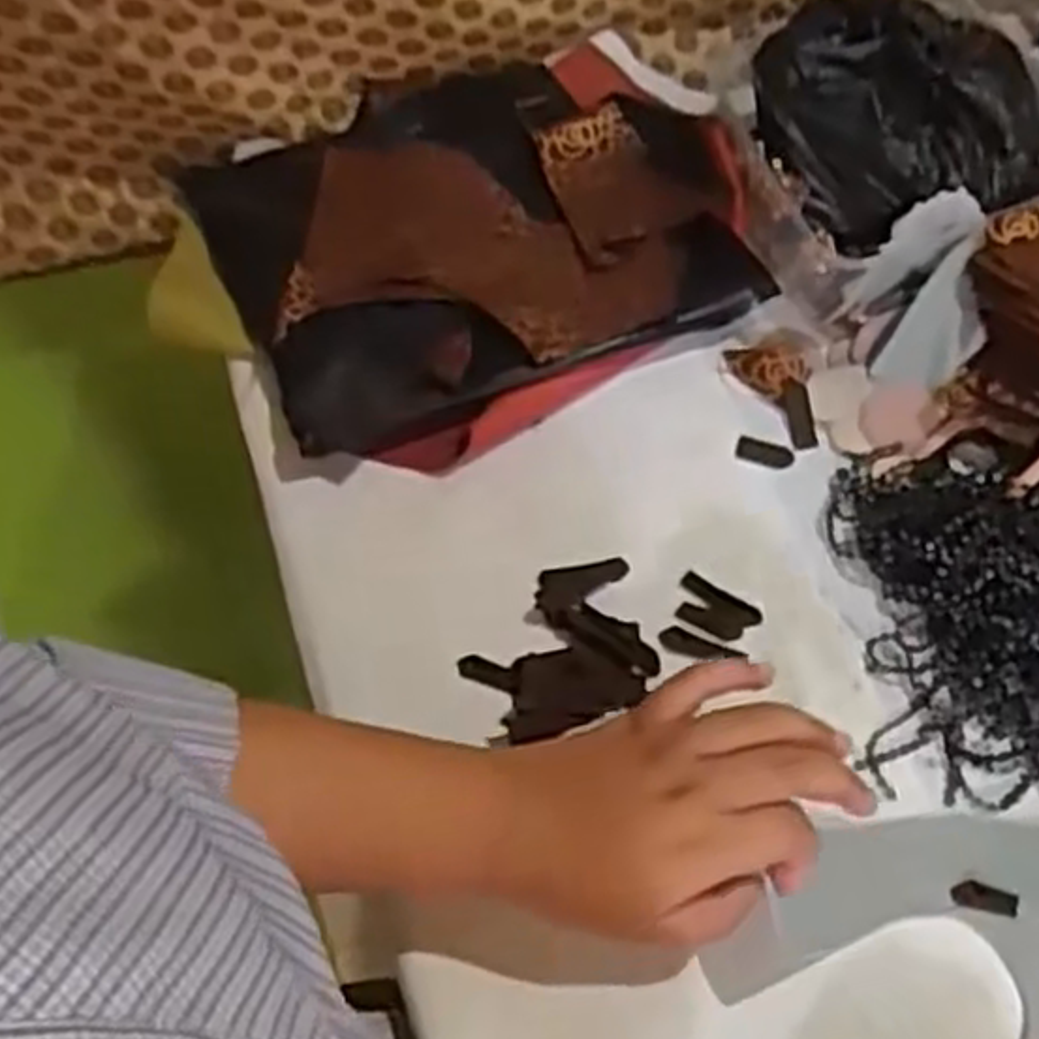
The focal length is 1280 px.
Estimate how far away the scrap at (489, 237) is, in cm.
65.2
